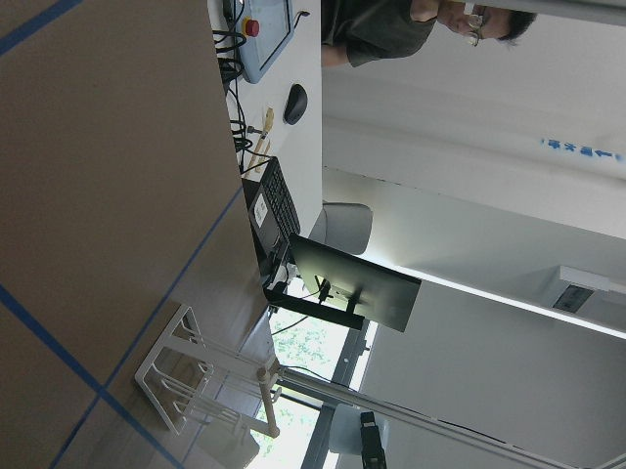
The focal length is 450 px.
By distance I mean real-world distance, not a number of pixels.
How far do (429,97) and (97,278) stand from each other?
2541mm

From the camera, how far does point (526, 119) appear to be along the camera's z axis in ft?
8.52

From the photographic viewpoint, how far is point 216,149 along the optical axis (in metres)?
0.69

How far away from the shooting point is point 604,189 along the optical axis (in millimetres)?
2288

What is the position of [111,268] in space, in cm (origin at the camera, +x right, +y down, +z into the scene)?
(-23.4, 3.6, 52.6)

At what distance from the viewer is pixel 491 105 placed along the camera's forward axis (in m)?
2.61

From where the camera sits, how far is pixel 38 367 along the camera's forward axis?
45.9 centimetres

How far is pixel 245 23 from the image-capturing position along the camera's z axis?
805 millimetres

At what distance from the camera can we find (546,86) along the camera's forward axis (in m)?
2.42

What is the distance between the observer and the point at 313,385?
1359 millimetres

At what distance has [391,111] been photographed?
2.50m

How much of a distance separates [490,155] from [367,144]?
2.182 feet

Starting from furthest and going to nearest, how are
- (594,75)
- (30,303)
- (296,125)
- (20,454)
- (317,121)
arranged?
(594,75) > (317,121) > (296,125) > (20,454) > (30,303)

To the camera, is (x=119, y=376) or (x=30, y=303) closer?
(x=30, y=303)

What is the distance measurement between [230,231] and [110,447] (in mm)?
377

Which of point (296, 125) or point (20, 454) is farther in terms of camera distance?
point (296, 125)

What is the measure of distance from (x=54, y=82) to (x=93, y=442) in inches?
17.51

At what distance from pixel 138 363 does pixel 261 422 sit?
10.73 inches

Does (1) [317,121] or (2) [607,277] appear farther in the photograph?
(2) [607,277]

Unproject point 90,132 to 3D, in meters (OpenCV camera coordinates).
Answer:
(-0.218, -0.102, 0.443)

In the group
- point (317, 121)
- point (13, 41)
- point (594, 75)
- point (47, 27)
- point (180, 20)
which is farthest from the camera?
point (594, 75)

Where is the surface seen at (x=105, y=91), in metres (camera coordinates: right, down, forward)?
(-0.205, -0.144, 0.447)

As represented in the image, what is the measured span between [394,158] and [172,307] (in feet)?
6.47
